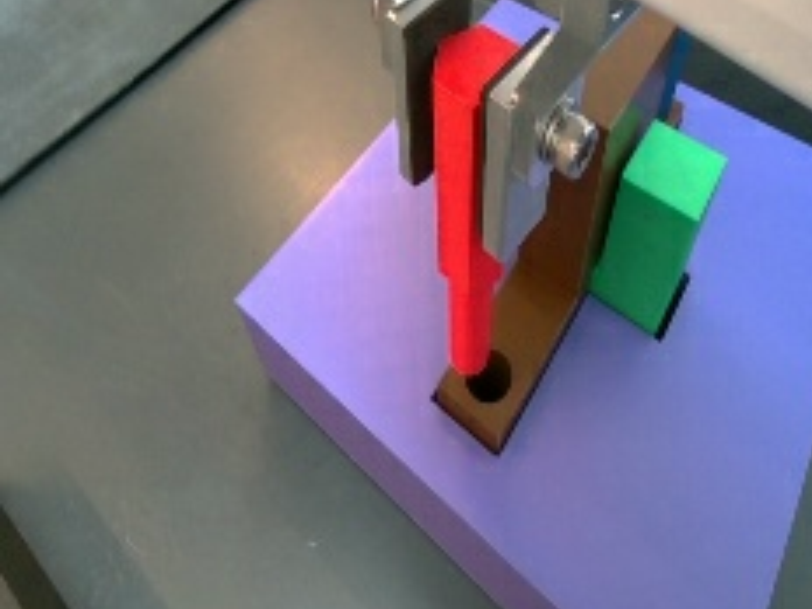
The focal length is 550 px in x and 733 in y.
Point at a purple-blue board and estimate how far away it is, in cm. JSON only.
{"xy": [635, 519], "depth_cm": 20.1}
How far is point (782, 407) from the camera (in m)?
0.219
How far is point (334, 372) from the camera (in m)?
0.234
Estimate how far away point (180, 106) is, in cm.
40.1
